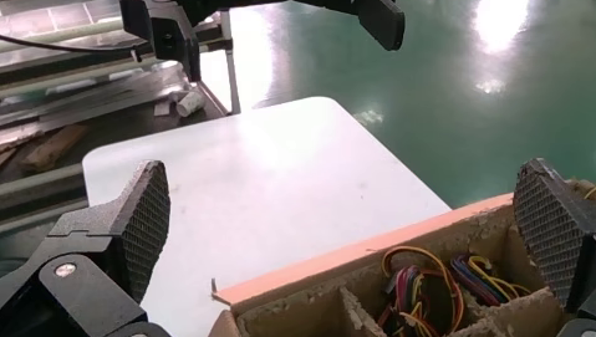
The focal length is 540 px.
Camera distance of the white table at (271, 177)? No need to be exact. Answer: 105 cm
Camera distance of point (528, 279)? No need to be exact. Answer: 53 cm
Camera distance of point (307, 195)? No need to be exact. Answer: 100 cm
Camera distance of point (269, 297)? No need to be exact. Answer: 45 cm
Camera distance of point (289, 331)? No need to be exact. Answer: 48 cm
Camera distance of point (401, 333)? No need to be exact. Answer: 45 cm
